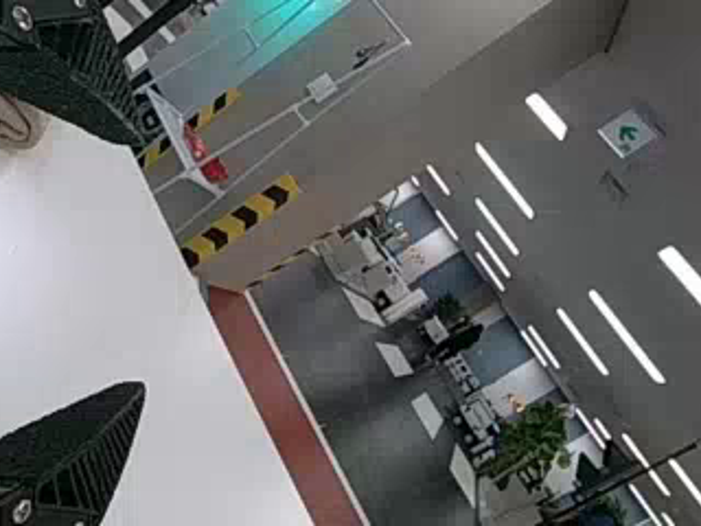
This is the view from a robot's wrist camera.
Depth to the point at (x=294, y=450), please.
Answer: 265 centimeters.
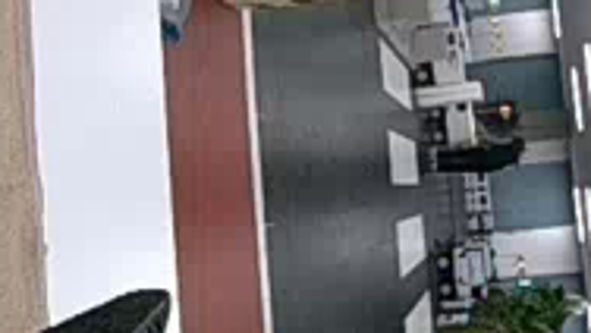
Depth to the point at (x=171, y=136), please.
Answer: 263 centimeters.
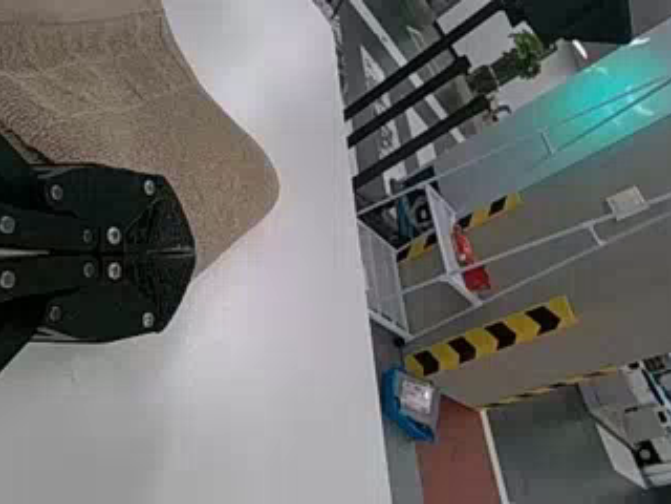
Depth to the point at (x=449, y=469), please.
Answer: 217 centimeters.
